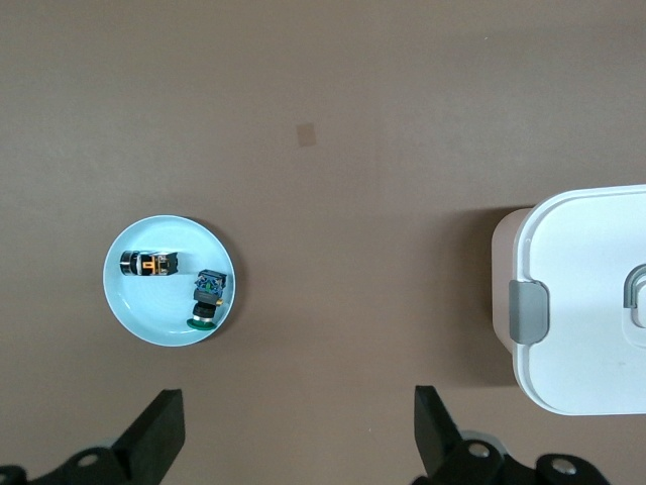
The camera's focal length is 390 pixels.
Input: what depth is the spot at (x=224, y=56) at
I need it in meters. Tell me briefly.
Output: About 0.517 m.
Input: Looking at this photo, what's the depth of the spot at (x=60, y=93) (meters)? Answer in a sentence.
Output: The camera is 0.529 m from the spot at (x=60, y=93).
Input: What's the range from the camera to the spot at (x=539, y=104) (meters)? Tell me briefly.
Output: Approximately 0.512 m.
Input: Say how far the spot at (x=539, y=104) is from the spot at (x=60, y=93). I need it in meters. Tell me briefly.
Output: Around 0.645 m, point to point.
Input: Estimate the camera's range to the spot at (x=360, y=332). I need it in meters. Tell me briefly.
Output: 0.555 m from the camera.
Input: What's the depth of the spot at (x=181, y=205) in this frame (meters)? Tell me briefly.
Output: About 0.542 m.
Input: Can you estimate how far the spot at (x=419, y=259) is from the spot at (x=181, y=205) (meters)? Tell me briefly.
Output: Roughly 0.338 m in a straight line.
Input: Measure how far the spot at (x=297, y=157) and the spot at (x=360, y=332) are from each other. I need it in meters. Tell me briefly.
Output: Estimated: 0.260 m.
